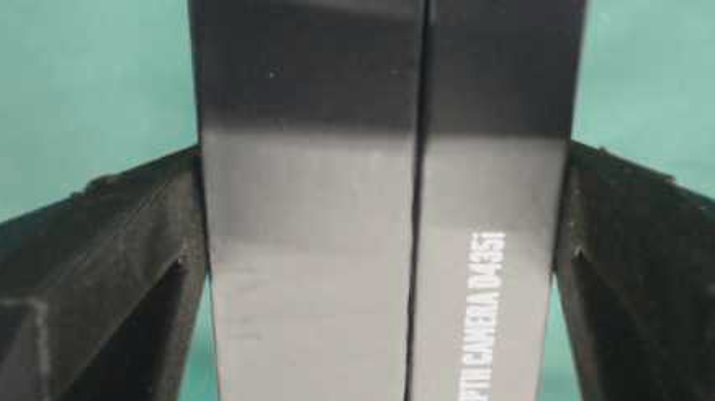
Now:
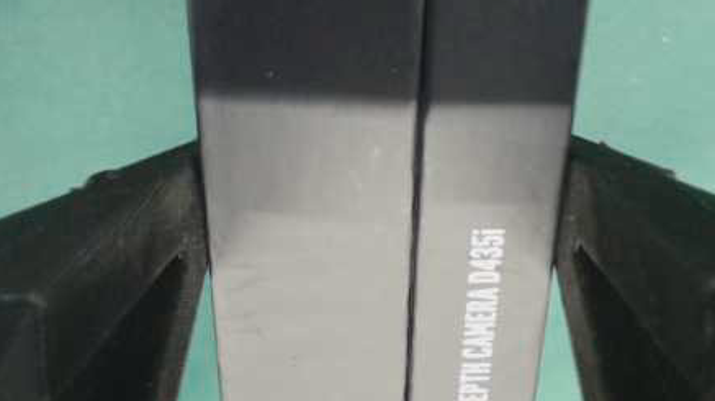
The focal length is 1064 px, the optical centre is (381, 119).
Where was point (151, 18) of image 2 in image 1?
out of view
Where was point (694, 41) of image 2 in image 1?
out of view
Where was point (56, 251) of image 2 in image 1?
on the gripper
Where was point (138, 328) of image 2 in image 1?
on the gripper
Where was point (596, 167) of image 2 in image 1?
on the gripper
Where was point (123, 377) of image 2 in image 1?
on the gripper
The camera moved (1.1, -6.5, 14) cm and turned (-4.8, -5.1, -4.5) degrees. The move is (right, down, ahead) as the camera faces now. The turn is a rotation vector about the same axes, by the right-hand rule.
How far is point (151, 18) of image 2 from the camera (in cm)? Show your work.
Same point in image 1: out of view, so can't triangulate
Depth ≈ 28.3 cm
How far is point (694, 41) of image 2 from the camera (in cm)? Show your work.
Same point in image 1: out of view, so can't triangulate
Depth ≈ 27.0 cm
